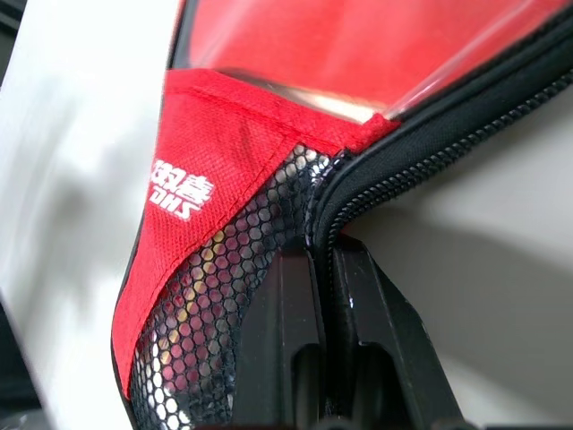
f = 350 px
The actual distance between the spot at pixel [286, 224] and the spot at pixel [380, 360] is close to 0.044m.
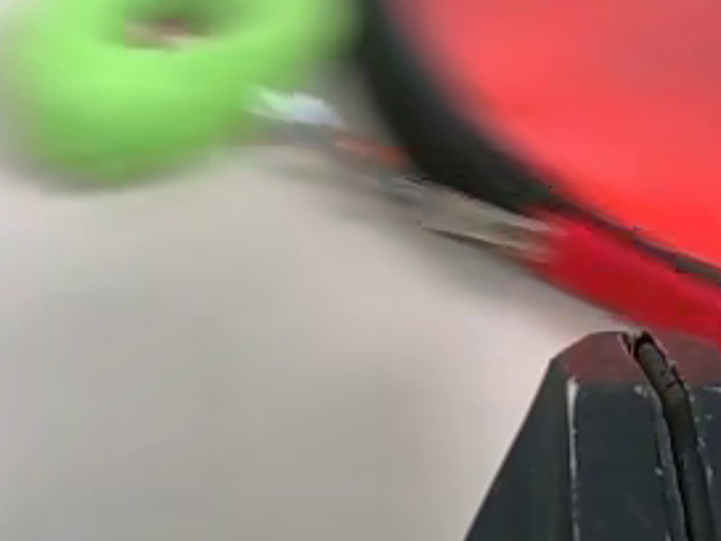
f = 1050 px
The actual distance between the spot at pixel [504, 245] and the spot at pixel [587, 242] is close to 0.016m.
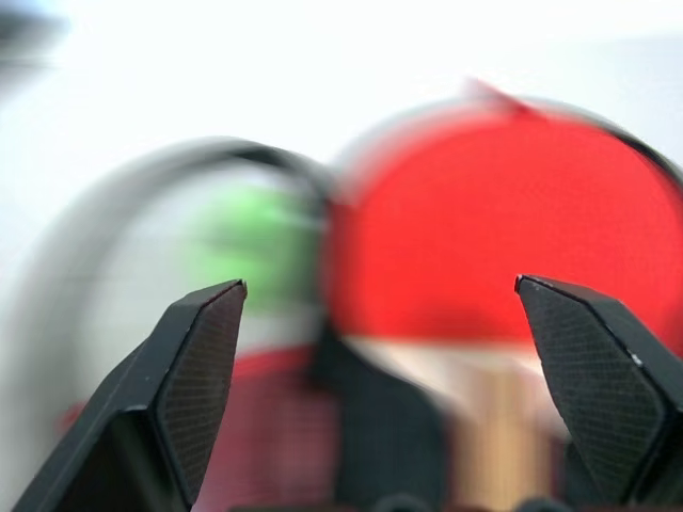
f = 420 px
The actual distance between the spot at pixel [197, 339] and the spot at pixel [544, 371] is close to 0.078m.
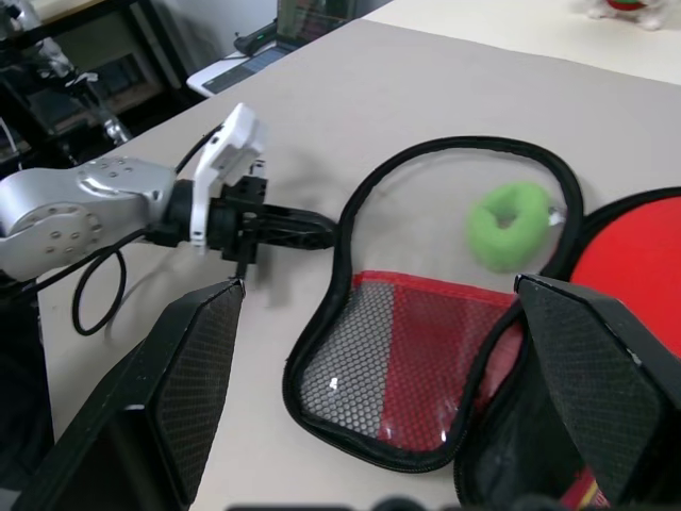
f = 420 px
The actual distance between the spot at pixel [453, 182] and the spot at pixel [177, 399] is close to 0.358m.
